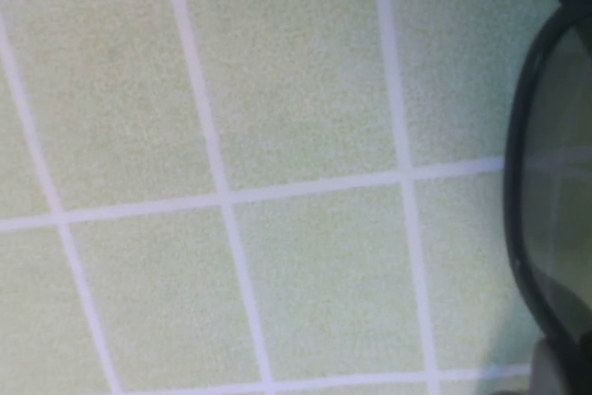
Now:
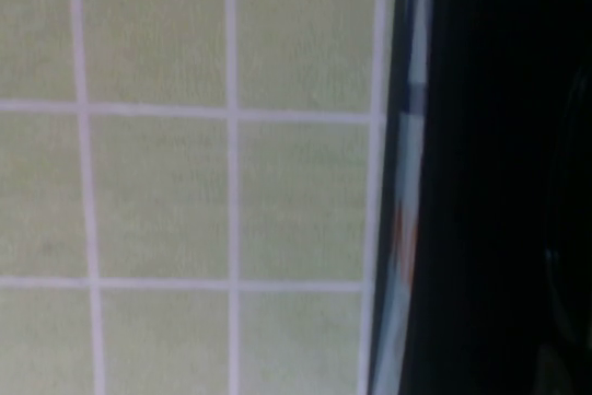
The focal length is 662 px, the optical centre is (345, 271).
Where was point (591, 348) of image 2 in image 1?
on the gripper
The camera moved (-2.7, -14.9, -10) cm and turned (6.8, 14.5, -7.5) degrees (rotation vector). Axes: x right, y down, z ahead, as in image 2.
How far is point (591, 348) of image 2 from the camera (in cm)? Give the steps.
Same point in image 1: it moves with the camera, so can't triangulate
Estimated depth ≈ 11.2 cm
